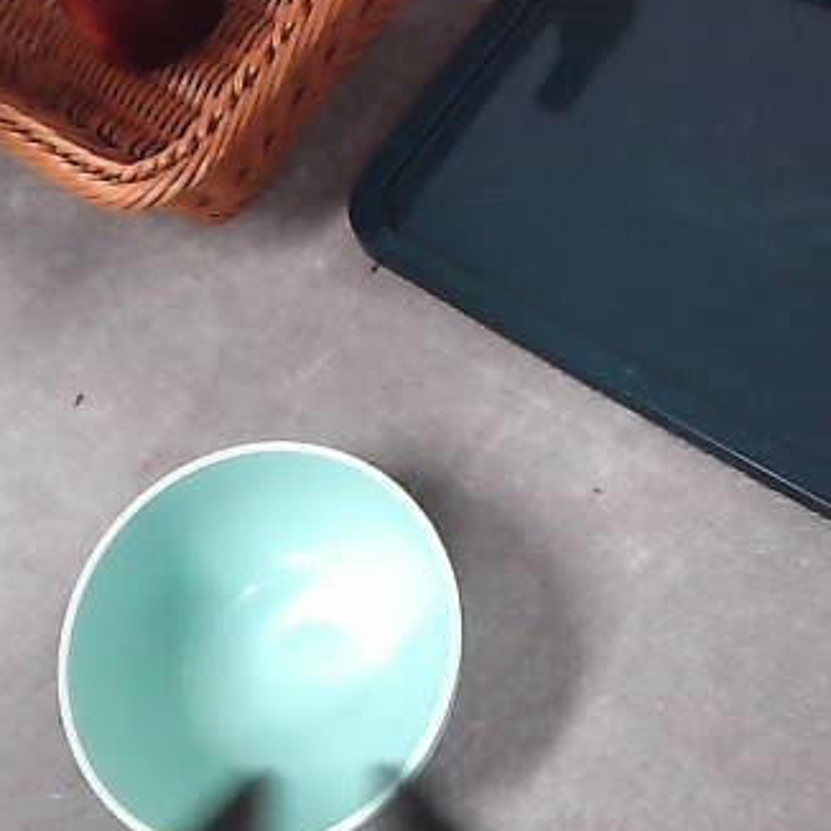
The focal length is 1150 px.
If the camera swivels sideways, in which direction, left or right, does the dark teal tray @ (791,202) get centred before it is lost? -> Right
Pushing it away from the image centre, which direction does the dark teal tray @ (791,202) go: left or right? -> Right
